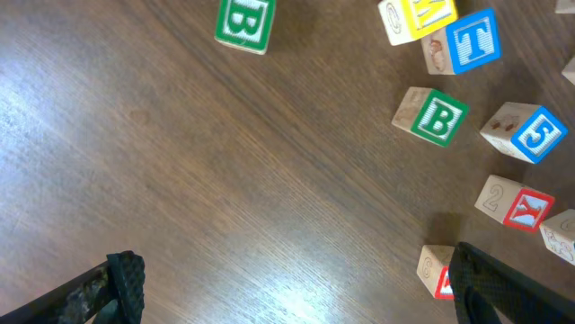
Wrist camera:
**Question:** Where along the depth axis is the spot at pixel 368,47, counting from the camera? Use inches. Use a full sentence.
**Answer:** The spot at pixel 368,47 lies at roughly 8.0 inches from the camera.

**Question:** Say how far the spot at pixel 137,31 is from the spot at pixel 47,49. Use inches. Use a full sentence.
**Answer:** The Euclidean distance from the spot at pixel 137,31 to the spot at pixel 47,49 measures 2.4 inches.

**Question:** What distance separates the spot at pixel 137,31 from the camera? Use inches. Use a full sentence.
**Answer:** The depth of the spot at pixel 137,31 is 7.6 inches.

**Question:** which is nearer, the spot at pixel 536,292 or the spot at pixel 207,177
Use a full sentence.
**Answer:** Between the spot at pixel 536,292 and the spot at pixel 207,177, the one that comes first in depth is the spot at pixel 536,292.

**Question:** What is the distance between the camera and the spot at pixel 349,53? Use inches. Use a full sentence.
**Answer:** The distance from the camera to the spot at pixel 349,53 is 8.0 inches.

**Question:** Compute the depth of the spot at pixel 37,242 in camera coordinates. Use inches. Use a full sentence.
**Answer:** The camera depth at the spot at pixel 37,242 is 9.1 inches.

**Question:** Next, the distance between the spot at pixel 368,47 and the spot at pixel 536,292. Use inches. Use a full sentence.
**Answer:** The straight-line distance between the spot at pixel 368,47 and the spot at pixel 536,292 is 7.0 inches.

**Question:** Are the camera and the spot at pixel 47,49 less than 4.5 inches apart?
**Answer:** No.

